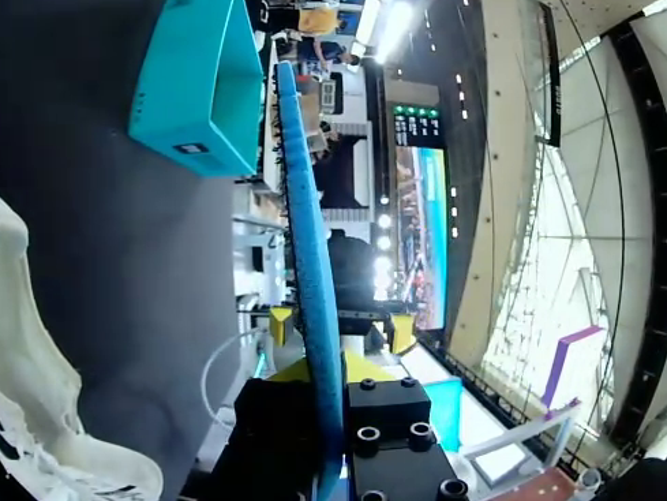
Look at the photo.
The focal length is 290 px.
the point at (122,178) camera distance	32.4 cm
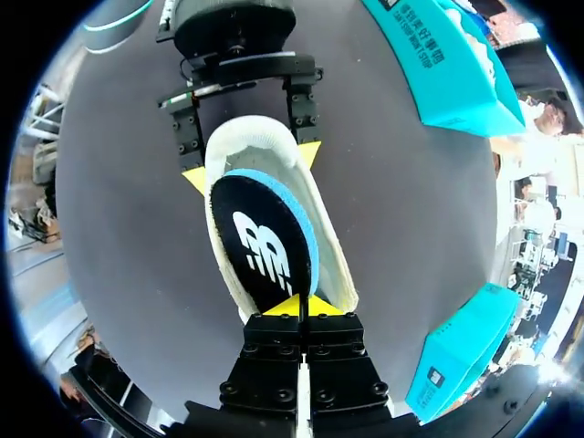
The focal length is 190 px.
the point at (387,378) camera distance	29.6 cm
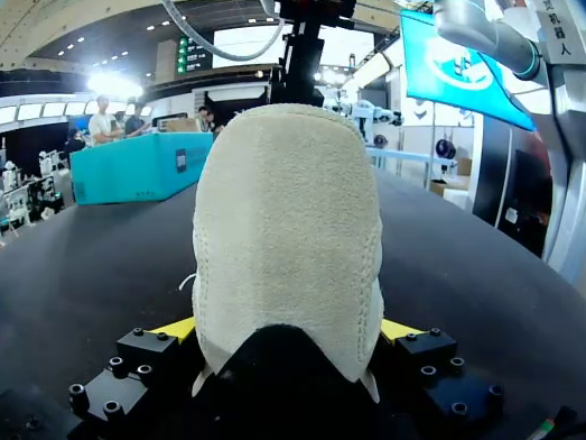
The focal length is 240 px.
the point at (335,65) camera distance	490.7 cm
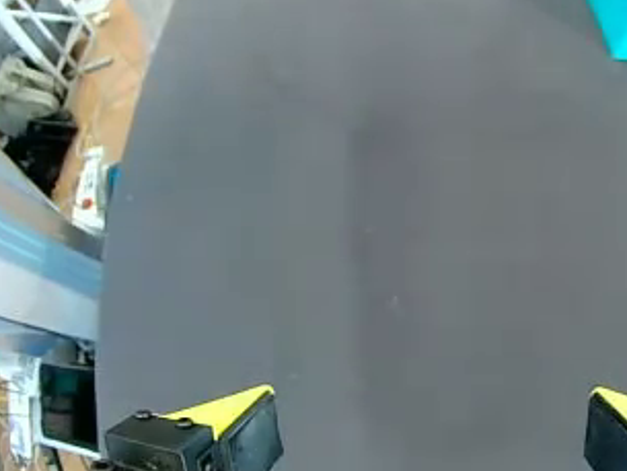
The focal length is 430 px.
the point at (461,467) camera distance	32.7 cm
